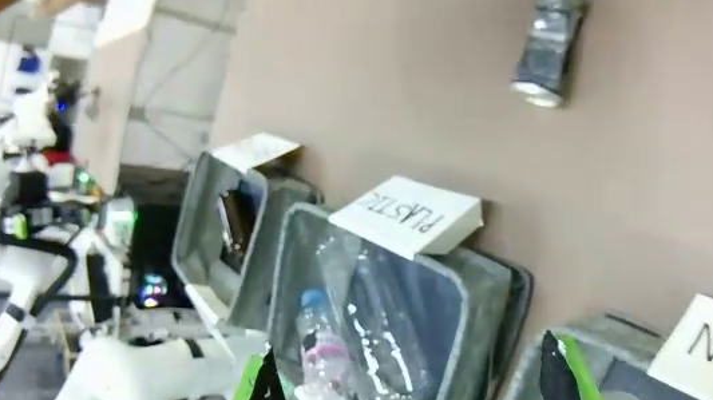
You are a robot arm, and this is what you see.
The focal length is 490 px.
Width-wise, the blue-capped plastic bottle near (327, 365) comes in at 5 centimeters.
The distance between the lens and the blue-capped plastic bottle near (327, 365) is 53 centimeters.
